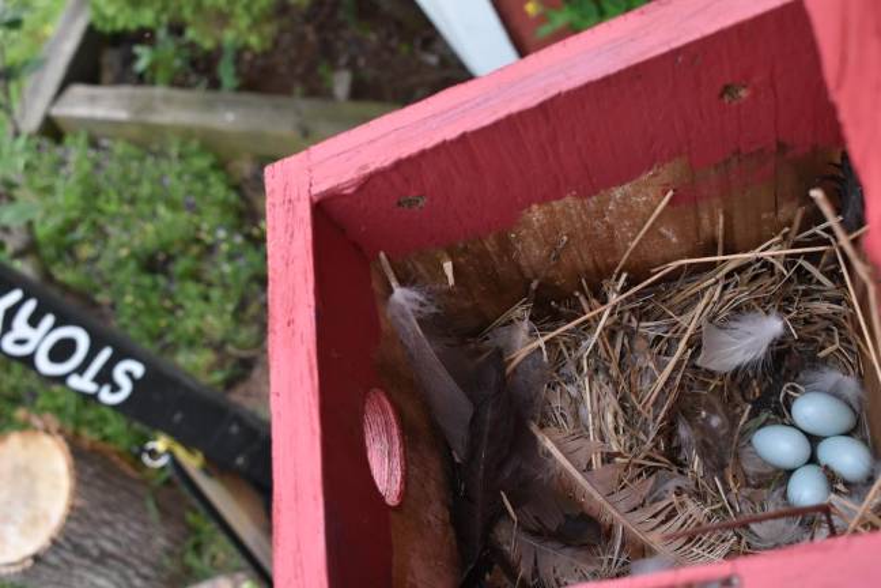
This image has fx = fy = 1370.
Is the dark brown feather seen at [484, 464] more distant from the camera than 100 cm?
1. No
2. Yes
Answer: 1.
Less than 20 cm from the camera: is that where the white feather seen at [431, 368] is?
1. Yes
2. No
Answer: 2.
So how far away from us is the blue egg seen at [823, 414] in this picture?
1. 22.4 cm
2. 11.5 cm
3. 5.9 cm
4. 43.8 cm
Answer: 4.
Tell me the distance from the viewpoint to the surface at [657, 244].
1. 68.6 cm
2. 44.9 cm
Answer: 2.
